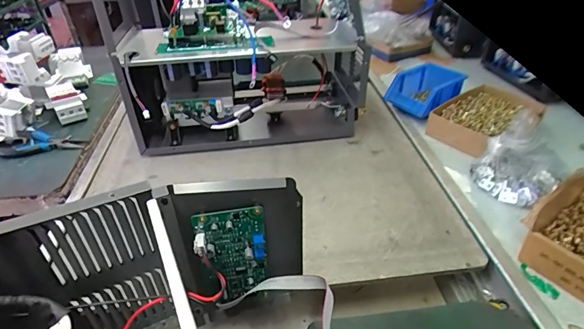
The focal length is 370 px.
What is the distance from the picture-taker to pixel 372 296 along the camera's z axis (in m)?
0.551

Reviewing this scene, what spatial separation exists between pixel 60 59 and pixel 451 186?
954mm

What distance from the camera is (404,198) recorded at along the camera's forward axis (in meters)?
0.620

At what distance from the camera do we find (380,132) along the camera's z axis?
30.52 inches

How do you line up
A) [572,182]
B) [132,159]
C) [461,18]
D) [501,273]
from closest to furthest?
[501,273] < [572,182] < [132,159] < [461,18]

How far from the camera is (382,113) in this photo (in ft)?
2.761

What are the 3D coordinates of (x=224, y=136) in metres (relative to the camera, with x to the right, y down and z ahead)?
(-0.132, -0.055, 0.735)

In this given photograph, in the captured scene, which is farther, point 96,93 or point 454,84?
point 96,93

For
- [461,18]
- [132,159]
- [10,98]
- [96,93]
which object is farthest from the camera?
[461,18]

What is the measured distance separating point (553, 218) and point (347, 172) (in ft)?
1.030

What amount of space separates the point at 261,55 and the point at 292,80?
34.4 centimetres

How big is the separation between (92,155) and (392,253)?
58.7cm

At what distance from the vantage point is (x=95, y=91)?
99.2 centimetres

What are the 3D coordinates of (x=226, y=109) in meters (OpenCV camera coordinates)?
(-0.127, -0.106, 0.726)

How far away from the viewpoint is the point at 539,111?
76.5cm

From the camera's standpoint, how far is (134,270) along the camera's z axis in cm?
37.6

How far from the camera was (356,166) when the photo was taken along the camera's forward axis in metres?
0.698

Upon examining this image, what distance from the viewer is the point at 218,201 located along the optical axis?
338mm

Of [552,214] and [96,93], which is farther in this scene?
[96,93]

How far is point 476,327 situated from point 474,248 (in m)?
0.138

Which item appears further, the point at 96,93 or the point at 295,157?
the point at 96,93

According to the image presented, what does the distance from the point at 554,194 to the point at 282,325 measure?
1.421 ft

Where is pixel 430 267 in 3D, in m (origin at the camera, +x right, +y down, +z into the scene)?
(0.187, 0.139, 0.505)
